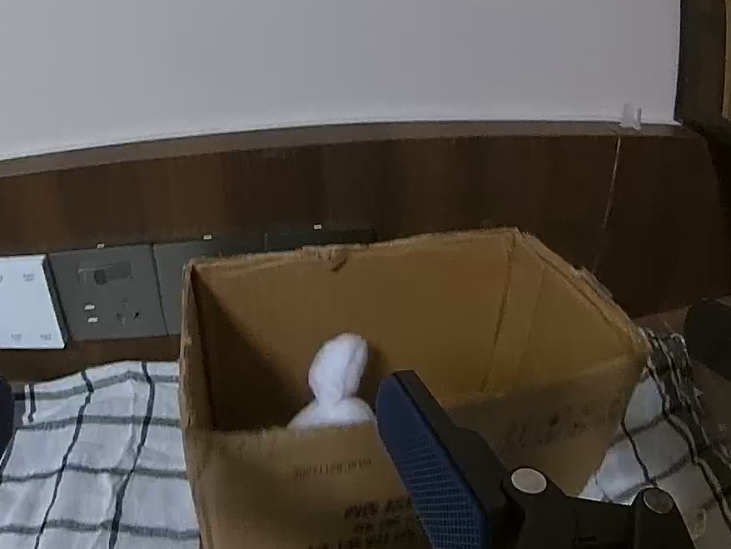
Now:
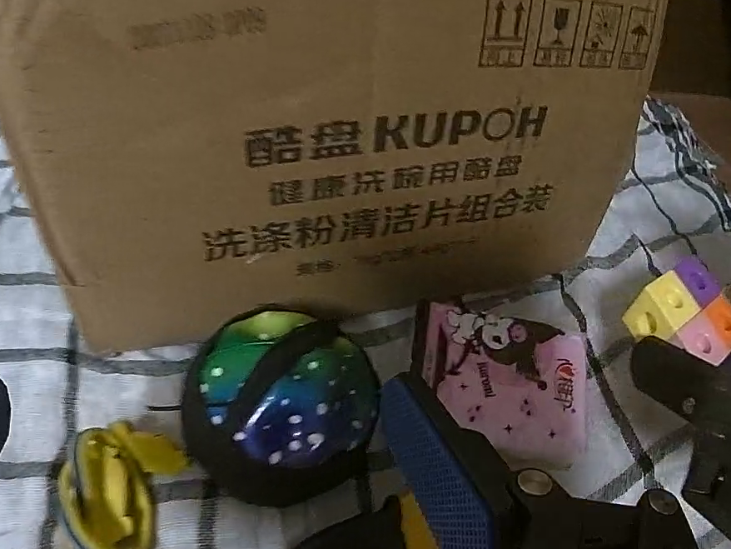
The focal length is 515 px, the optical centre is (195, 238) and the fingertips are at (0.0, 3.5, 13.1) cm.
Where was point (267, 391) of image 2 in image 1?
out of view
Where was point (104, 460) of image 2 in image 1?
out of view
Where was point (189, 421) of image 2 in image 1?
out of view
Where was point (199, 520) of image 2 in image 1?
out of view
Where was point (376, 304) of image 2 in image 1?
out of view
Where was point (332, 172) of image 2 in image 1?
[392, 517]
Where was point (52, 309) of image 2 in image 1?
out of view
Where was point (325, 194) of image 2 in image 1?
[387, 526]
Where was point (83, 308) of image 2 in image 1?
out of view
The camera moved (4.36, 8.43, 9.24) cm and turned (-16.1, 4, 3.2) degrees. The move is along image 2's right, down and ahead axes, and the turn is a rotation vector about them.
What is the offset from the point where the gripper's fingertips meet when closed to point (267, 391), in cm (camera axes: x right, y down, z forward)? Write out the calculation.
In image 1: out of view, so can't triangulate
Depth by eye ≈ 13.0 cm
Right of the camera ≈ 1.9 cm
Down from the camera ≈ 4.0 cm
Offset = (right, down, depth) − fingertips = (1.9, 4.0, 13.0) − (0.0, 3.5, 13.1) = (1.9, 0.5, -0.1) cm
Is that point where the fingertips would close? yes
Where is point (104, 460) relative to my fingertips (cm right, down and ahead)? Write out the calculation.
In image 1: out of view, so can't triangulate
Depth by eye ≈ 16.1 cm
Right of the camera ≈ -3.1 cm
Down from the camera ≈ 7.5 cm
Offset = (right, down, depth) − fingertips = (-3.1, 7.5, 16.1) − (0.0, 3.5, 13.1) = (-3.1, 4.0, 3.0) cm
Is that point where the fingertips would close? no
